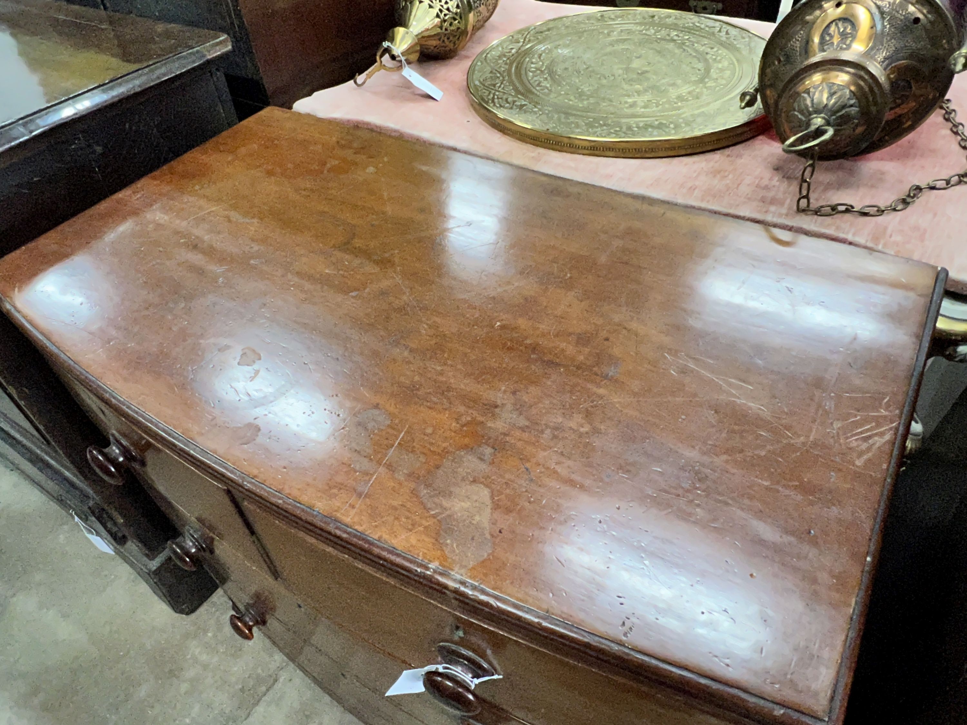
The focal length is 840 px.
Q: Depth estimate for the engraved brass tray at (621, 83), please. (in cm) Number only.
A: 140
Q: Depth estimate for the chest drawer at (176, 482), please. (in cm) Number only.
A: 103
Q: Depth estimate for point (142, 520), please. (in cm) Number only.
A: 155
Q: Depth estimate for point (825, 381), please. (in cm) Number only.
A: 85
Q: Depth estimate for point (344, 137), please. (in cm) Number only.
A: 127
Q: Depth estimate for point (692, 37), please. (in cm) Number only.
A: 152
